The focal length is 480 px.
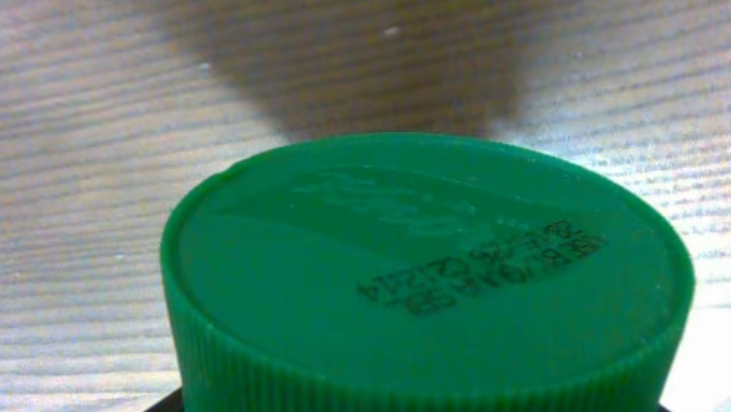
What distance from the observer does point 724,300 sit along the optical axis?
5.45 inches

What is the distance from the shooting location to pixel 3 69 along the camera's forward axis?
5.52 inches

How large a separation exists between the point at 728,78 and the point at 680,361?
93 millimetres

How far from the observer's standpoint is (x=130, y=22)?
129mm

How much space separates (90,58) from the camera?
5.32 inches

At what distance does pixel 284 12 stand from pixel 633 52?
0.285ft

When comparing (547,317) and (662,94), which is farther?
(662,94)

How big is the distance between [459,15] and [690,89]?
0.201ft

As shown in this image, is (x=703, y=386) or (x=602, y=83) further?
(x=703, y=386)

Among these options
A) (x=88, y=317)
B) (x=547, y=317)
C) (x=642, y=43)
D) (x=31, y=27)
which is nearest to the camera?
(x=547, y=317)

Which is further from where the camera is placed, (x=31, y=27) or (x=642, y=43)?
(x=31, y=27)

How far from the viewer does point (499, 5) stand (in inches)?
4.49

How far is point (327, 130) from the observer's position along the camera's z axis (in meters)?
0.134

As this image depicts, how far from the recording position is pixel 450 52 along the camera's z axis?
0.120m

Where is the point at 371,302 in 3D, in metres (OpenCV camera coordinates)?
(0.001, 0.012, 0.060)

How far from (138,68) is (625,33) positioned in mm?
126

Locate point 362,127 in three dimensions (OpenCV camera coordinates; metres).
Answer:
(-0.001, -0.021, 0.132)

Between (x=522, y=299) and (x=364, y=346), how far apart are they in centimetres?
2.2

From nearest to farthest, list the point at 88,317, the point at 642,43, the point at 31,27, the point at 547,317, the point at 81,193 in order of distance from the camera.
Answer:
the point at 547,317
the point at 642,43
the point at 31,27
the point at 81,193
the point at 88,317

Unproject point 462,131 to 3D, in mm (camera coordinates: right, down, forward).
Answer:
(26, -20, 129)

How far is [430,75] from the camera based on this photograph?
124mm

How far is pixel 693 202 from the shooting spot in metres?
0.127

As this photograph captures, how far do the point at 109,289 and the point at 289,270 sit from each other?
5.18 inches
